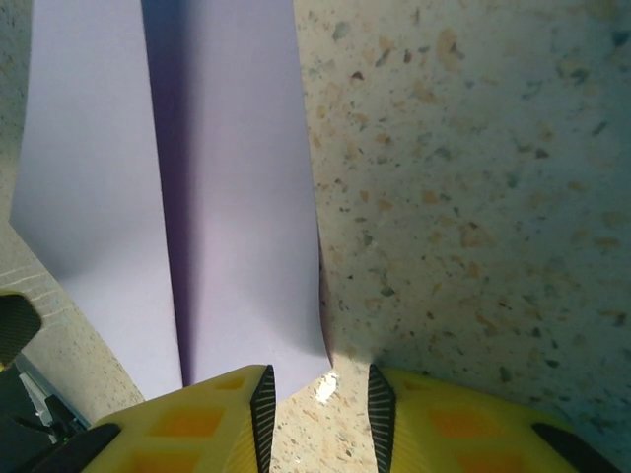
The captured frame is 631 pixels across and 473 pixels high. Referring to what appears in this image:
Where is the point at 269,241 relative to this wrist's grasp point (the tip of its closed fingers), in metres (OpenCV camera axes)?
(-0.014, -0.034, 0.007)

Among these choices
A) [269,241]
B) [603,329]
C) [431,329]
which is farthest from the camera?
[269,241]

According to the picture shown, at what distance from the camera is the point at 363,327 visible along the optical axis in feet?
0.294

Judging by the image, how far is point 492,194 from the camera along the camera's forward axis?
0.199 ft

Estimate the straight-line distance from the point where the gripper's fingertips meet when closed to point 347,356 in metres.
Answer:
0.009

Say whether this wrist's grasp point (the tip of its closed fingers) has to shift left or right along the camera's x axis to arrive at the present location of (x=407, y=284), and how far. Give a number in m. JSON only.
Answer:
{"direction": "right", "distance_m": 0.017}

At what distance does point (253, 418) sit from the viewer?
0.069 metres

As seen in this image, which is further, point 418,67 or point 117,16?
point 117,16

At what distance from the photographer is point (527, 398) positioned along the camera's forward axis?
6.9 centimetres

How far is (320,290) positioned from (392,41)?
56 mm

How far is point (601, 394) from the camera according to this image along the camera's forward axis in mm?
61

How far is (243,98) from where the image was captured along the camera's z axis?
8.8 cm

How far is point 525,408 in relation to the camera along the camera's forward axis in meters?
0.066

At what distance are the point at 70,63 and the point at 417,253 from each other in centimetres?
13.9

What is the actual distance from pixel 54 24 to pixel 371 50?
5.01 inches

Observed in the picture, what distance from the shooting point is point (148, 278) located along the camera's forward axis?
15.5cm

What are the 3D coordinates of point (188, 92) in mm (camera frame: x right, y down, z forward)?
(-33, -38, 99)

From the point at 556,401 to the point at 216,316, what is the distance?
0.328 ft

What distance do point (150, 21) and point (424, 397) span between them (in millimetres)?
110

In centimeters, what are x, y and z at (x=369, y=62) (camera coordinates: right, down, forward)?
(0.9, -3.1, 6.6)

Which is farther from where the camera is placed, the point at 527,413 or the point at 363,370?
the point at 363,370

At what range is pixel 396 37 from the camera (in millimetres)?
62

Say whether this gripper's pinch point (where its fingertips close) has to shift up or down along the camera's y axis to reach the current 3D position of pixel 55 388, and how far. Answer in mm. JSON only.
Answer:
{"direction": "down", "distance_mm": 140}

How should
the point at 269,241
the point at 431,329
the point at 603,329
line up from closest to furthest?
the point at 603,329 < the point at 431,329 < the point at 269,241

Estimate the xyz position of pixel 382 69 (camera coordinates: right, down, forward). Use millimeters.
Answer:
(11, -29, 65)

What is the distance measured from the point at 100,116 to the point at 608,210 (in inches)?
5.82
